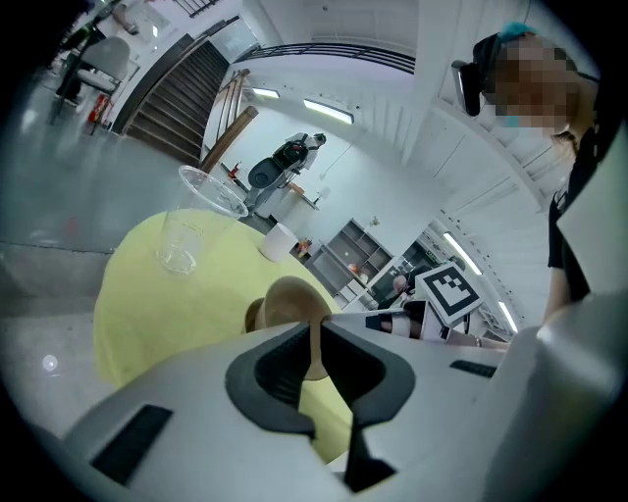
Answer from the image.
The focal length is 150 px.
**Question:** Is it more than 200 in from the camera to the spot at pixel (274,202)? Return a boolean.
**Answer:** false

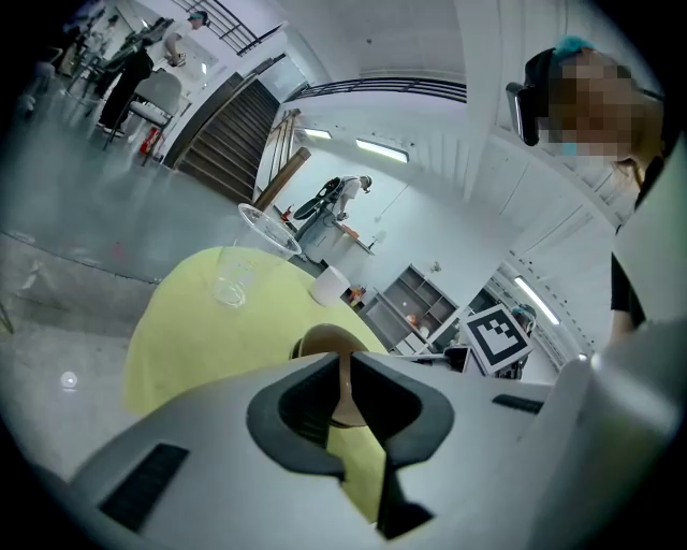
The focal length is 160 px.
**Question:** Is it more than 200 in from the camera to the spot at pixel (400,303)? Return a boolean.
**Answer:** false

